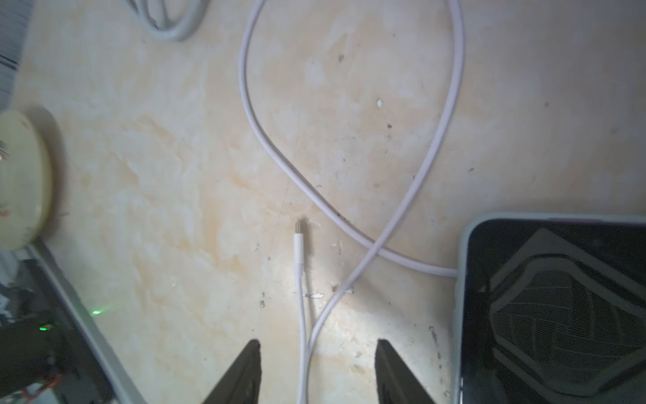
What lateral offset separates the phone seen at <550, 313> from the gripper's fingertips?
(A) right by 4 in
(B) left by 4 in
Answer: (A)
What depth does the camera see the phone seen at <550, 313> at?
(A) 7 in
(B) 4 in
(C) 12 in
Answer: (B)
